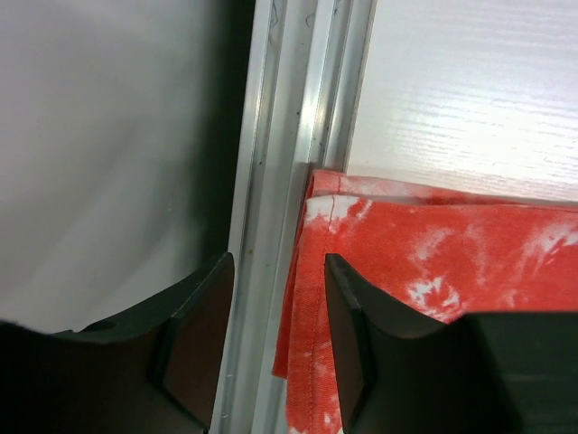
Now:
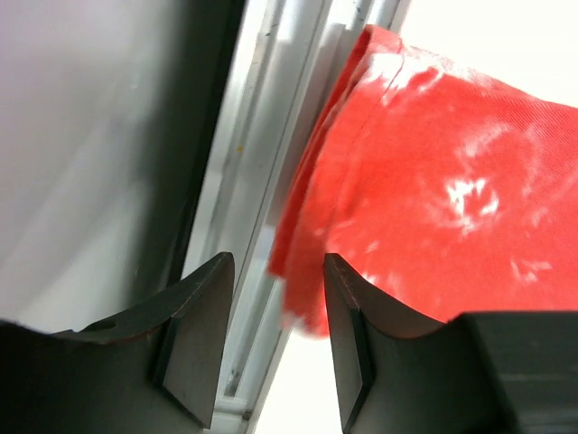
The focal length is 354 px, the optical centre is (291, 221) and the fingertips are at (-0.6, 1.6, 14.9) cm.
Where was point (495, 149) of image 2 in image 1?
[443, 250]
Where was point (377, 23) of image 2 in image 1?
[331, 160]
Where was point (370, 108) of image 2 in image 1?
[323, 238]
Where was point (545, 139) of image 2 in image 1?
[486, 235]
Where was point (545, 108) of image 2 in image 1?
[474, 213]
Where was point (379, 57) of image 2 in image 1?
[313, 201]
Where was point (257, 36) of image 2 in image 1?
[252, 166]
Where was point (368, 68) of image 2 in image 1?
[307, 210]
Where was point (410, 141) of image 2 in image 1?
[368, 256]
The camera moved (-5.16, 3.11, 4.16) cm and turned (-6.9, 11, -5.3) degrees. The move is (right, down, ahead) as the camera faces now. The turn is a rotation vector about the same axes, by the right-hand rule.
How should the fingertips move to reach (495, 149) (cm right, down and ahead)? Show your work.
Same point in image 1: (443, 250)
Lens distortion: small
Without the rotation = (443, 250) rotated by (6.9, -11, 5.3) degrees = (366, 217)
Shift in x = 366 − 495 = -129 px
Pixels from centre = 366 − 291 = 75 px
Depth = (focal length × move right − pixels from centre × move ahead) ÷ shift = (354 × (-5.16) − 75 × 4.16) ÷ (-129) = (-1826.64 − 312) ÷ (-129) = -2138.64 ÷ (-129) = 16.6 cm
Right of the camera = (x − centre x) × depth ÷ focal length = (495 − 291) × 16.6 ÷ 354 = 9.6 cm
Down from the camera = (y − centre y) × depth ÷ focal length = (149 − 221) × 16.6 ÷ 354 = -3.4 cm
From the fingertips = (right, down, depth) − fingertips = (9.6, -3.4, 16.6) − (-0.6, 1.6, 14.9) = (10.2, -5.0, 1.7) cm
Between the fingers? no
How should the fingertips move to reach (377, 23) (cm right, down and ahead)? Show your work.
Same point in image 1: (331, 160)
Lens distortion: small
Without the rotation = (331, 160) rotated by (6.9, -11, 5.3) degrees = (271, 116)
Shift in x = 271 − 377 = -106 px
Pixels from centre = 271 − 291 = -20 px
Depth = (focal length × move right − pixels from centre × move ahead) ÷ shift = (354 × (-5.16) − (-20) × 4.16) ÷ (-106) = (-1826.64 − (-83.2)) ÷ (-106) = -1743.44 ÷ (-106) = 16.4 cm
Right of the camera = (x − centre x) × depth ÷ focal length = (377 − 291) × 16.4 ÷ 354 = 4.0 cm
Down from the camera = (y − centre y) × depth ÷ focal length = (23 − 221) × 16.4 ÷ 354 = -9.2 cm
From the fingertips = (right, down, depth) − fingertips = (4.0, -9.2, 16.4) − (-0.6, 1.6, 14.9) = (4.6, -10.8, 1.5) cm
Between the fingers? no
